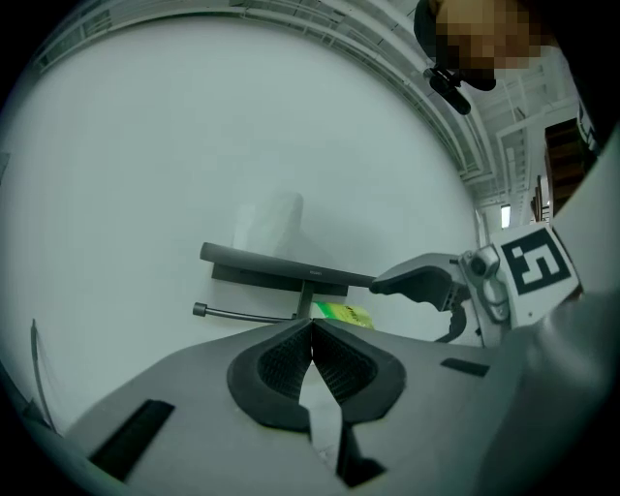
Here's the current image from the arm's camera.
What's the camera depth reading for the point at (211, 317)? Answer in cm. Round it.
21 centimeters

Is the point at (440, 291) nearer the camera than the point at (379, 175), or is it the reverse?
the point at (440, 291)

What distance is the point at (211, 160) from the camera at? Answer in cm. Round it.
23 centimeters

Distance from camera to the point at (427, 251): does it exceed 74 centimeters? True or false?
false

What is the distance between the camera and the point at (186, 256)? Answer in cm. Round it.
20 centimeters

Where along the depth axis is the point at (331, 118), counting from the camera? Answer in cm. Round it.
37 centimeters

